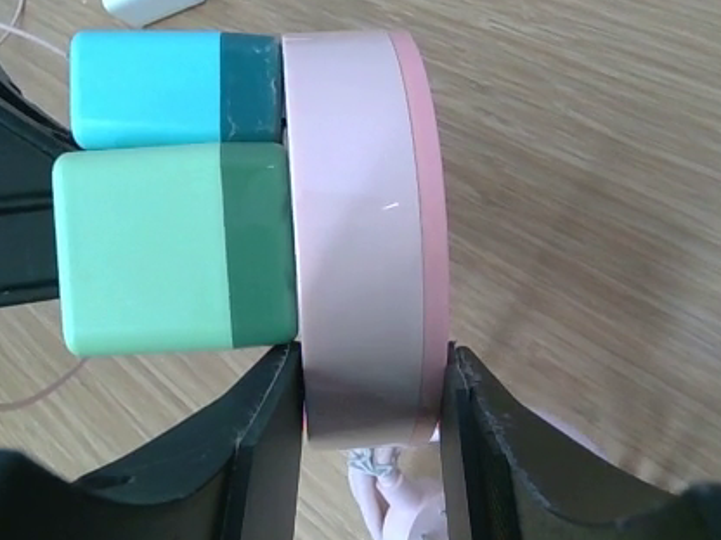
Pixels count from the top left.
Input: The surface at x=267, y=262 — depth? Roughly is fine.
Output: 0.13 metres or so.
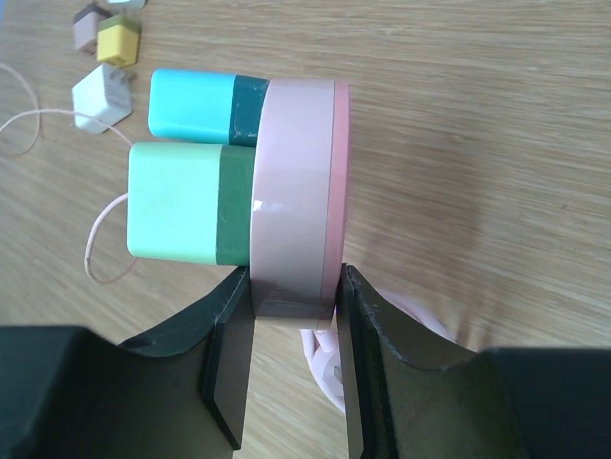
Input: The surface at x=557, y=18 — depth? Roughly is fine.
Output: 0.23 metres or so.
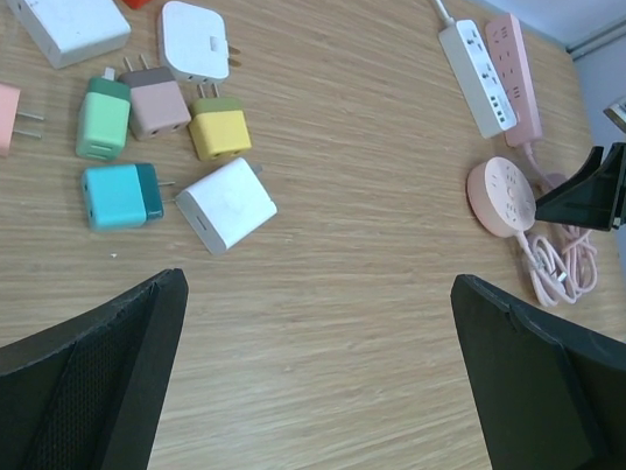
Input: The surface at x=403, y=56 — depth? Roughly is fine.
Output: 0.55 metres or so.
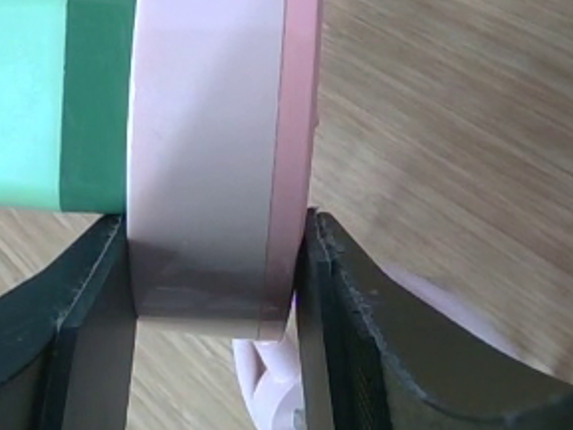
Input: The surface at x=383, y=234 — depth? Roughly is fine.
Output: 0.28 metres or so.
